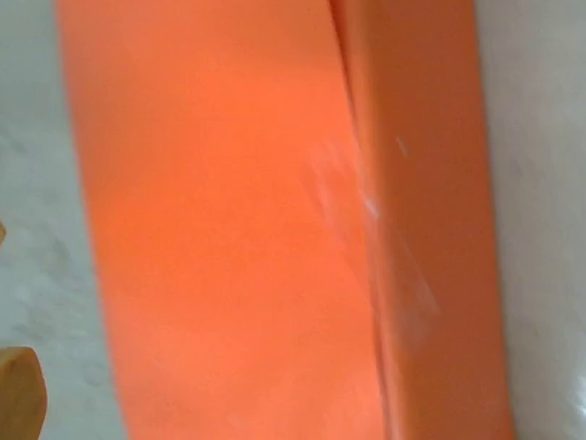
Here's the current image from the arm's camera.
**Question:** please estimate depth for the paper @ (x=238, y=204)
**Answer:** 17.3cm

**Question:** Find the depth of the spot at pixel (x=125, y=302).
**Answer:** 22.8cm

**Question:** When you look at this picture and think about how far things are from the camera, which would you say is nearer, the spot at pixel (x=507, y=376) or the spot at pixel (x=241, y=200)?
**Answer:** the spot at pixel (x=241, y=200)

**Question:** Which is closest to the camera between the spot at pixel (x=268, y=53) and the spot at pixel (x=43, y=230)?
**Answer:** the spot at pixel (x=268, y=53)

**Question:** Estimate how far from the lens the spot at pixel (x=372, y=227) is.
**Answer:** 14.2cm

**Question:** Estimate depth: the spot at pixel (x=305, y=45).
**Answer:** 14.2cm

